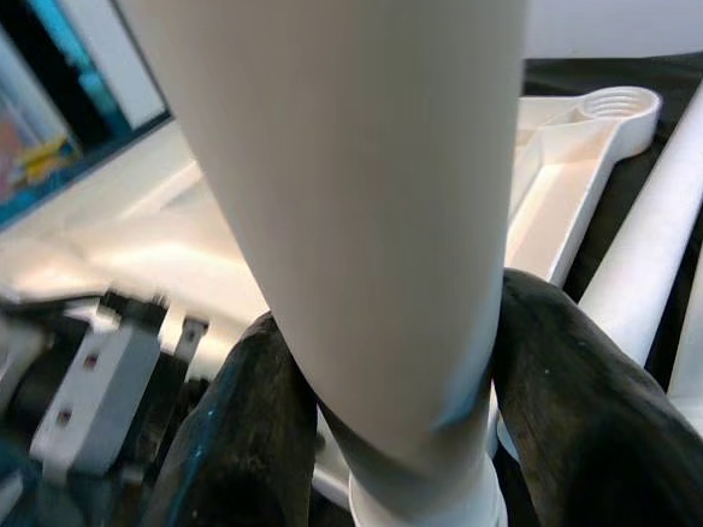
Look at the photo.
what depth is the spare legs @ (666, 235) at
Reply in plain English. In this image, the depth of the spare legs @ (666, 235) is roughly 29.0 cm.
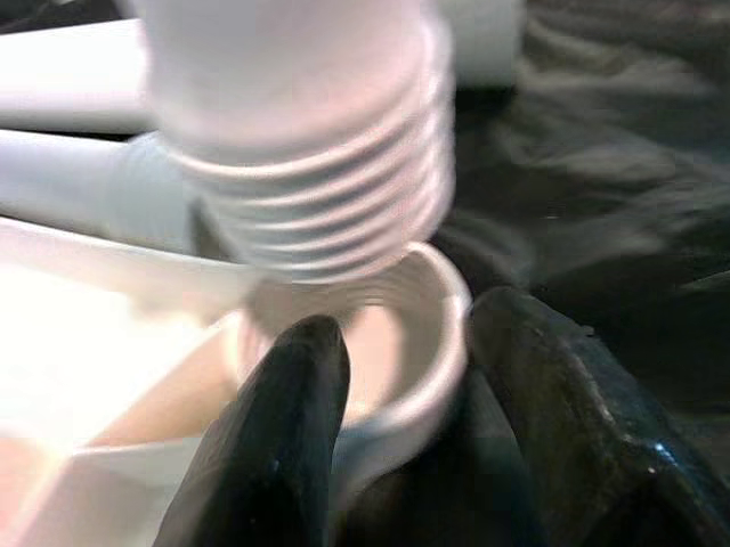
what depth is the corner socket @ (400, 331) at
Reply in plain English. In this image, the depth of the corner socket @ (400, 331) is roughly 14.1 cm.
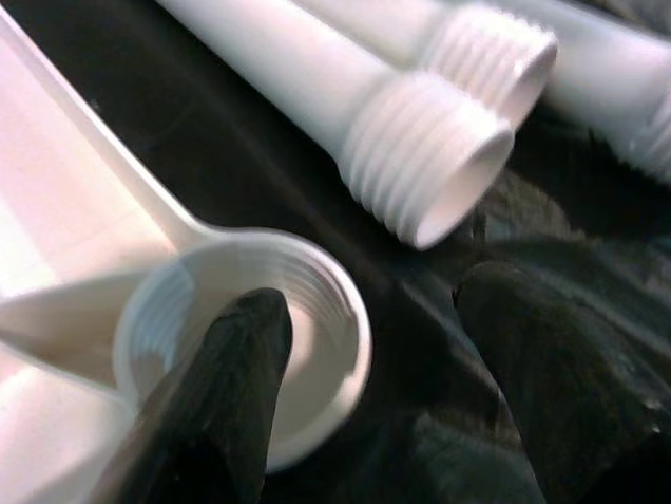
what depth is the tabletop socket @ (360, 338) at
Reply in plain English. In this image, the depth of the tabletop socket @ (360, 338) is roughly 10.7 cm.
